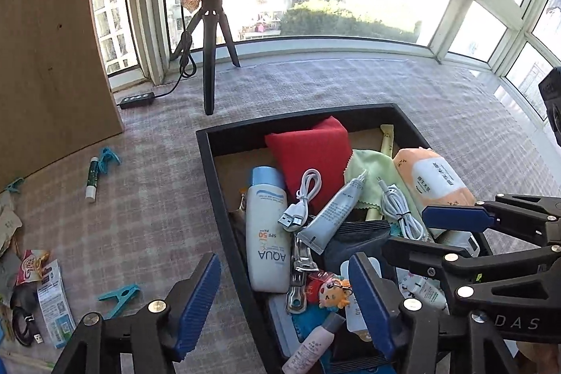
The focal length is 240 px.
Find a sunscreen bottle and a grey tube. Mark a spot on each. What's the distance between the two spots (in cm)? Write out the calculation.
Sunscreen bottle: pixel (267, 229), depth ≈ 22.9 cm
Grey tube: pixel (335, 211), depth ≈ 23.2 cm
Difference across the image ≈ 6.7 cm
Depth difference = 23.2 − 22.9 = 0.3 cm
Distance = √(difference across the image² + depth difference²) = √(6.7² + 0.3²) = 6.7 cm
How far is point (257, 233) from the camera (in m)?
0.225
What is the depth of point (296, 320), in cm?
19.9
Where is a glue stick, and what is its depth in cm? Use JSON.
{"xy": [92, 177], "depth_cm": 25.8}
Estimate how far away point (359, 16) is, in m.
0.488
